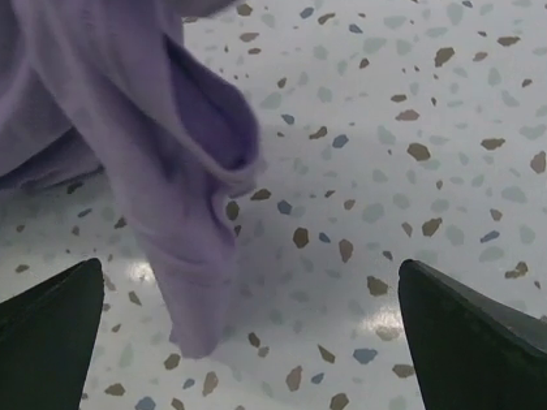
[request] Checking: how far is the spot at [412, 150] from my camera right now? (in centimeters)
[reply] I'd say 46.3 cm.
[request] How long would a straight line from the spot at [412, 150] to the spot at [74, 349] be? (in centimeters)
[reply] That's roughly 39.0 cm.
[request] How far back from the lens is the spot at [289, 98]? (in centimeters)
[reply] 50.8 cm.
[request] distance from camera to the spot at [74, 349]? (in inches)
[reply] Its depth is about 4.9 in.
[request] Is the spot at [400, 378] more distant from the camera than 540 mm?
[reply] No.
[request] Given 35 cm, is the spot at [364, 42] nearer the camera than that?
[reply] No.
